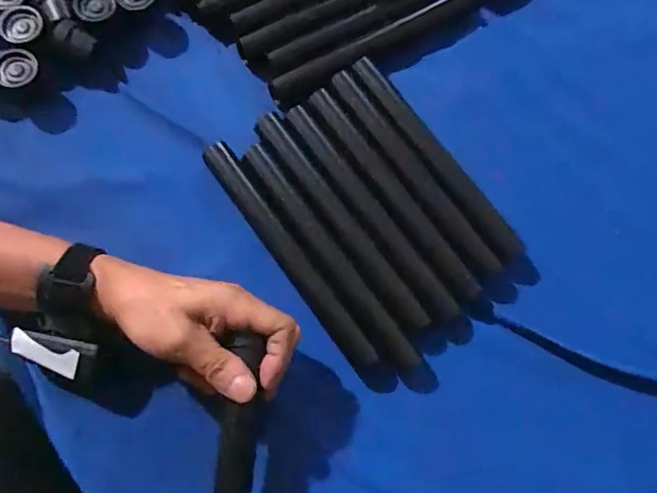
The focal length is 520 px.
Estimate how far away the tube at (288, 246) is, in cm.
42.1
